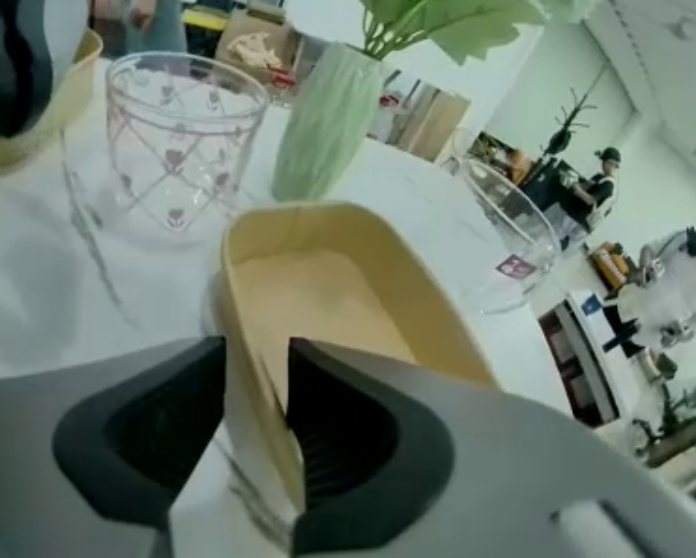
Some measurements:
Query: Is the spot at (388,156) in front of the spot at (43,343), as seen from the camera? Write 1 for yes and 0 for no.
Result: 0
Query: I want the one farther from the camera, the spot at (270,409) or the spot at (285,96).
Result: the spot at (285,96)
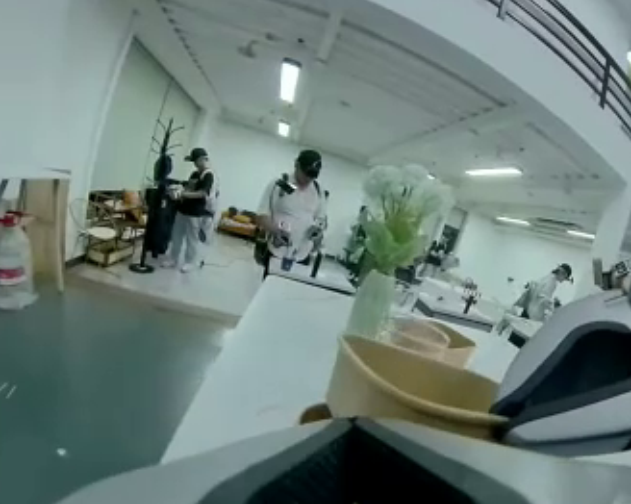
Query: Is the spot at (472,454) in front of the spot at (403,100), as seen from the camera? Write 1 for yes and 0 for no.
Result: 1
Query: I want the one farther from the camera, the spot at (310,349) or the spot at (131,266).
Result: the spot at (131,266)
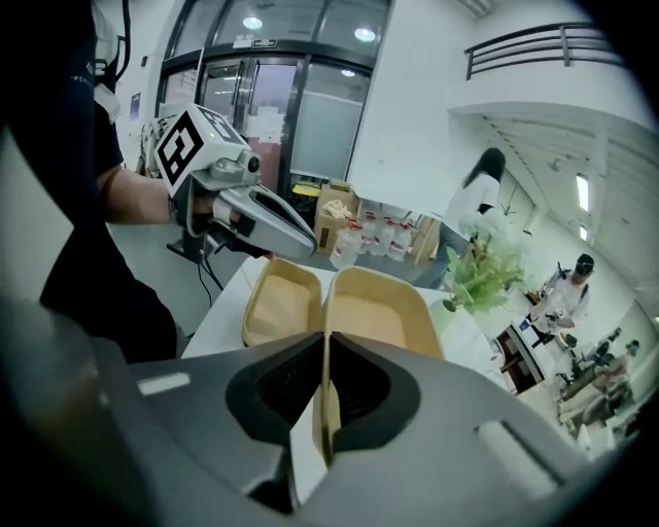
Query: Is the spot at (301,150) in front of the spot at (303,231), as seen from the camera? Write 1 for yes and 0 for no.
Result: 0
Query: I want the one farther from the camera, the spot at (424,142) or the spot at (228,264).
Result: the spot at (424,142)
